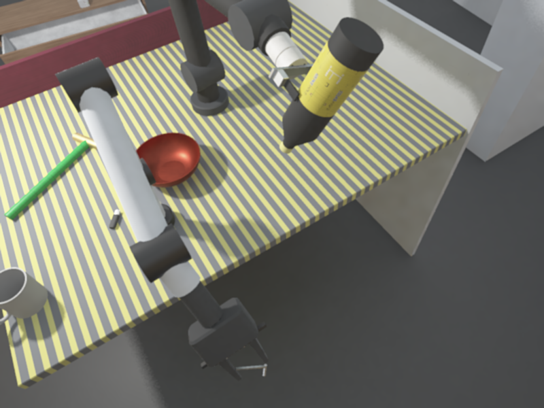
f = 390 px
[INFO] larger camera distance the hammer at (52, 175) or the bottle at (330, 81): the hammer
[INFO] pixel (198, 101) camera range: 127.8 cm
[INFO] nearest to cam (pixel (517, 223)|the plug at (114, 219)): the plug at (114, 219)
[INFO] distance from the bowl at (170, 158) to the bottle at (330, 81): 63.9 cm
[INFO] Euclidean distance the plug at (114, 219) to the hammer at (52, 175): 27.3 cm
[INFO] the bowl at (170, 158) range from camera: 117.7 cm
